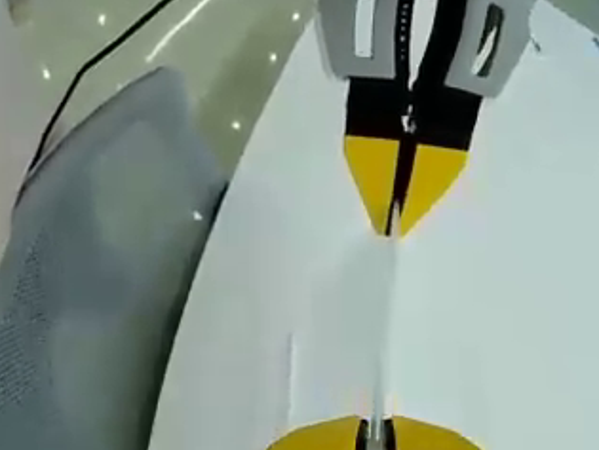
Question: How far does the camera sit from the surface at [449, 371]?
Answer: The depth is 39.5 centimetres.

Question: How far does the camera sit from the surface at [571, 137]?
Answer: The depth is 71.3 centimetres.

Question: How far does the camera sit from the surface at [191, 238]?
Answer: The depth is 42.2 centimetres.

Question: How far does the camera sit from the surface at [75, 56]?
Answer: The depth is 181.2 centimetres.

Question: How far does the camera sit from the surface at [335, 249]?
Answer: The depth is 44.8 centimetres.

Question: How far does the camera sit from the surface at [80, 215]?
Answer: The depth is 30.5 centimetres.

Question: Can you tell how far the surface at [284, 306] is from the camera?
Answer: Somewhere near 40.0 centimetres.

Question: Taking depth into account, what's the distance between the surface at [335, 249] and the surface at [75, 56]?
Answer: Roughly 210.2 centimetres in a straight line.

